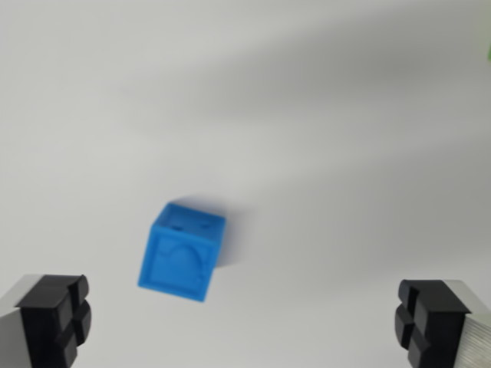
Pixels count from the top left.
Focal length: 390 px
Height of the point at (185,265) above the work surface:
5.1 cm
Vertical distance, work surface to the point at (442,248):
0.0 cm
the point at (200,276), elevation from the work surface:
5.2 cm
